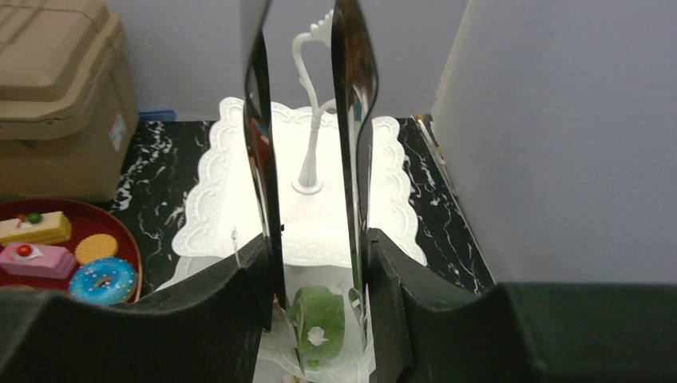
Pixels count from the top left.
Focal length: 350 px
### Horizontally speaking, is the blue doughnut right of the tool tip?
Nope

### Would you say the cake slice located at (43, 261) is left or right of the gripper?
Left

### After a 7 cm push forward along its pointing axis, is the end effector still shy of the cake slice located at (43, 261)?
Yep

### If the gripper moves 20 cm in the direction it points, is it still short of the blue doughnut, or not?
Nope

